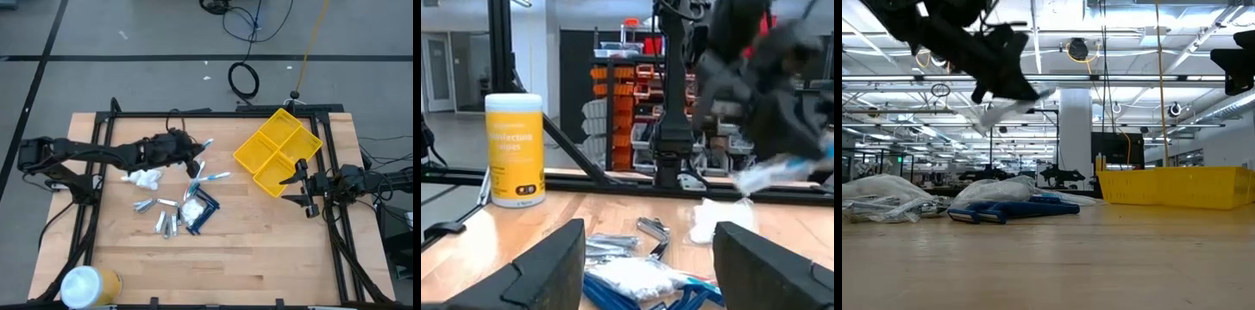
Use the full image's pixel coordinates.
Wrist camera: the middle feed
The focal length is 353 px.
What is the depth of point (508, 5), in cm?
72.2
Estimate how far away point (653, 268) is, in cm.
44.0
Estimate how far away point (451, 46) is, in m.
5.527
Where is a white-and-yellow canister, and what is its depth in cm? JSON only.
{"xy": [515, 149], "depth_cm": 66.1}
